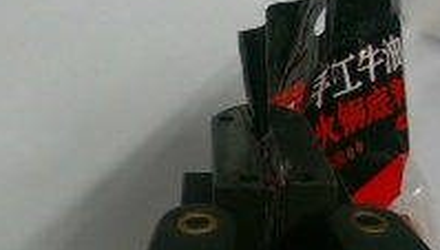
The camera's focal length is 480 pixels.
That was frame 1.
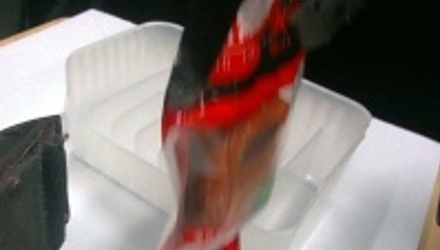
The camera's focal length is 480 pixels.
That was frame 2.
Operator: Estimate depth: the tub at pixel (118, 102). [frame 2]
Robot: 40.1 cm
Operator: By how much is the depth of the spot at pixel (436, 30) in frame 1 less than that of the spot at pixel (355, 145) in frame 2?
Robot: 11.7 cm
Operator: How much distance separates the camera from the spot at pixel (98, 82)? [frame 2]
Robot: 42.9 cm
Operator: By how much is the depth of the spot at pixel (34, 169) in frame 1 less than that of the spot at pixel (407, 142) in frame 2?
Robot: 34.1 cm
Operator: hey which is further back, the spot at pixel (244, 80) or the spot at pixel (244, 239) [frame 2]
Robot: The spot at pixel (244, 239)
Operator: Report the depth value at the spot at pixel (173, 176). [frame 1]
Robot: 20.1 cm
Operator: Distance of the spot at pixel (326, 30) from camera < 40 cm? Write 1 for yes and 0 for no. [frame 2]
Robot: 1
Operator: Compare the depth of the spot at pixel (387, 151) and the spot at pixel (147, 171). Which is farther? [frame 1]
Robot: The spot at pixel (147, 171)
